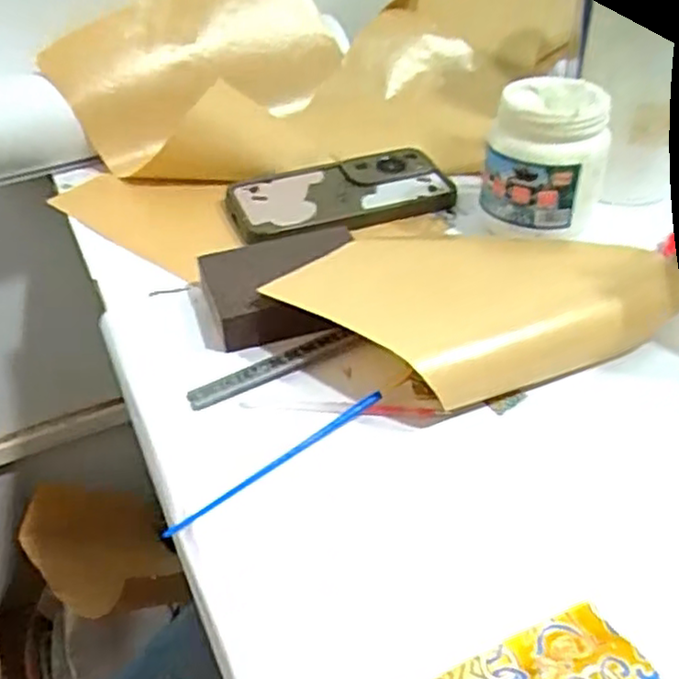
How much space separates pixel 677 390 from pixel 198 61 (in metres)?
0.461

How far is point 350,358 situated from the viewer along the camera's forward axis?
0.389m

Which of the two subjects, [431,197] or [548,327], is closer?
[548,327]

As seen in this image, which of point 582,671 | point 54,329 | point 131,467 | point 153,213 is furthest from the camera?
point 131,467

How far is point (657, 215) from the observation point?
0.532 meters

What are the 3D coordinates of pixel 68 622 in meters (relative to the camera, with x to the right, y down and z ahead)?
(-0.293, 0.306, 0.764)

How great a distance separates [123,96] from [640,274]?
463mm

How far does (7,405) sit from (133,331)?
0.431 metres

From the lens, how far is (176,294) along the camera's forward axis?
0.448 m

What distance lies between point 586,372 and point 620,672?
0.553ft

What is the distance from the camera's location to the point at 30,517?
2.418 ft

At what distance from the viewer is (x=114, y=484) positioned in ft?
2.692

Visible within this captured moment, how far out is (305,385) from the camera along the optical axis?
1.247 feet

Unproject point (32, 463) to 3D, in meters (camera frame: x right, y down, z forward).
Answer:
(-0.352, 0.142, 0.811)

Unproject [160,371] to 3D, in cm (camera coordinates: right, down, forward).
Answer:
(-10.1, 1.8, 39.7)

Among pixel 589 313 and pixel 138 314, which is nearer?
pixel 589 313

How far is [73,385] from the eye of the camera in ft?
2.542

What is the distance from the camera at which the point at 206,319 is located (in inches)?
16.65

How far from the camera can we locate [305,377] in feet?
1.262

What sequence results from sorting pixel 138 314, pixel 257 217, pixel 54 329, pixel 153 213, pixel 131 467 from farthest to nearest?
pixel 131 467 → pixel 54 329 → pixel 153 213 → pixel 257 217 → pixel 138 314

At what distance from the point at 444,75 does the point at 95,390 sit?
49.0cm

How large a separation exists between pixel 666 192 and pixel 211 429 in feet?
1.242

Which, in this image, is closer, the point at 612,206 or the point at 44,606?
the point at 612,206
